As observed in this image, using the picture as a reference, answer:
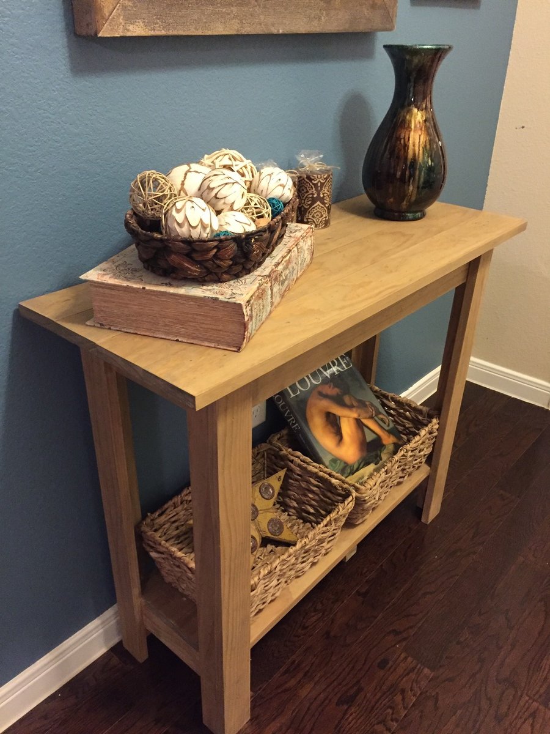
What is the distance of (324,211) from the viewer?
1185mm

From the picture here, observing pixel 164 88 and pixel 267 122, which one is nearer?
pixel 164 88

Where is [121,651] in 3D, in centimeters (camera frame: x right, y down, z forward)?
(-32, 60, 127)

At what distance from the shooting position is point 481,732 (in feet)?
3.74

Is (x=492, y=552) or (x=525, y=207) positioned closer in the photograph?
(x=492, y=552)

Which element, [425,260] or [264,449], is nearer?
[425,260]

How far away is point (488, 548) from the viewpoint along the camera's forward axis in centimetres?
155

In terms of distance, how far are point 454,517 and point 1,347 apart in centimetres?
126

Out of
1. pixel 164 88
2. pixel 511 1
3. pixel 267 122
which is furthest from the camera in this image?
pixel 511 1

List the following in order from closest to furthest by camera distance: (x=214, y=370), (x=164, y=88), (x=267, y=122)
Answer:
(x=214, y=370), (x=164, y=88), (x=267, y=122)

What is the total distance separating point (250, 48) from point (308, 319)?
543mm

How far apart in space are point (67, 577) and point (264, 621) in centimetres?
38

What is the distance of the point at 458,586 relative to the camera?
144cm

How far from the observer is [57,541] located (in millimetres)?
1082

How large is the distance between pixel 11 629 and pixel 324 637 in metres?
0.63

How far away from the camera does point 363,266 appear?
1024mm

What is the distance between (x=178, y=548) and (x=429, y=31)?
1.32 metres

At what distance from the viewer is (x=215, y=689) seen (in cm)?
104

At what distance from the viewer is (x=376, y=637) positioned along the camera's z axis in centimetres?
132

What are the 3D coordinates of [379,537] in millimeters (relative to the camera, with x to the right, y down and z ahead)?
(274, 445, 1580)

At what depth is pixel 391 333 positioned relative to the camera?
71.8 inches

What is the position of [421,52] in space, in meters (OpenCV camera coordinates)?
(0.27, -0.59, 1.13)

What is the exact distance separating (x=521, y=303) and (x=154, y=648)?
1.57m
